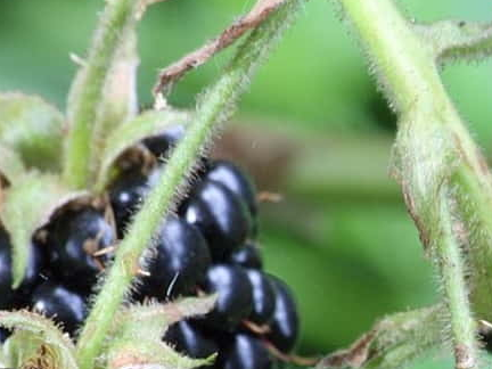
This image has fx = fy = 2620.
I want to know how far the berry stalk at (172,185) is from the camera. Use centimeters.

About 14.7 centimeters.

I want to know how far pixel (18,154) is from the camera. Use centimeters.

About 16.3 centimeters.

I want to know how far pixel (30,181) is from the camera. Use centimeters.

About 15.9 centimeters.

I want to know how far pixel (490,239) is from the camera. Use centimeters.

About 15.0 centimeters.

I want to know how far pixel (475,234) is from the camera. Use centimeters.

About 15.1 centimeters.

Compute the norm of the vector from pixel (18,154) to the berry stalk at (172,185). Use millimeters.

About 20 millimeters apart.

